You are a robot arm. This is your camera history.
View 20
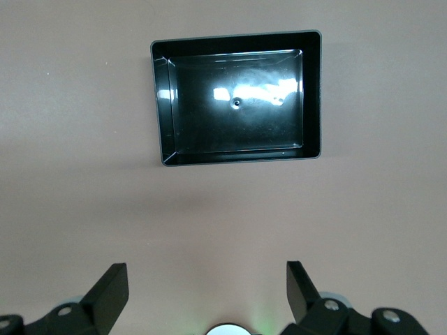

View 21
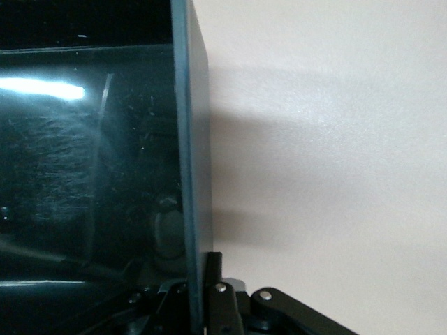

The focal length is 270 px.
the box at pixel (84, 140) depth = 23 cm
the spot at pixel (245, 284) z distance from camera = 23 cm
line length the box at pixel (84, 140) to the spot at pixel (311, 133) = 19 cm
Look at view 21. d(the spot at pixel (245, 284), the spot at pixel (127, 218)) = 12 cm
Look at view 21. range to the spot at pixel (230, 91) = 21 cm
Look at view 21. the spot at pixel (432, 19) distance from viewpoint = 19 cm
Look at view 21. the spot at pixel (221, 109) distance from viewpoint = 21 cm
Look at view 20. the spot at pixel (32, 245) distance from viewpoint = 71 cm
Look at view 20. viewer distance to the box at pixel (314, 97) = 57 cm
